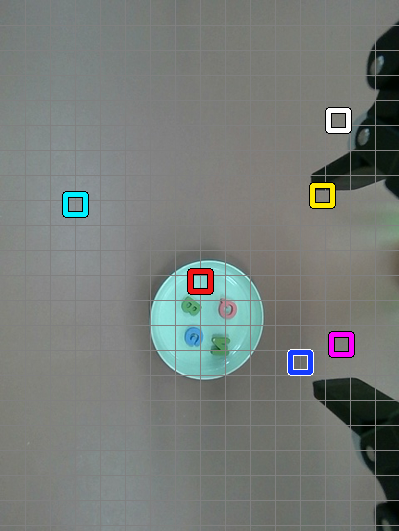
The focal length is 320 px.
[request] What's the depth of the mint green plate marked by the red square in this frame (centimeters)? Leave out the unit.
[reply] 55.1
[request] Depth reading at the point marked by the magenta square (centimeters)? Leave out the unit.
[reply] 63.8
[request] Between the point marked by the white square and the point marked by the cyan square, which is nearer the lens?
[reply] point marked by the cyan square
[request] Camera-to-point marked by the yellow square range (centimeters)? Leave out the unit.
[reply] 62.4
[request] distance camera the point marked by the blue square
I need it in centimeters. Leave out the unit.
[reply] 61.2
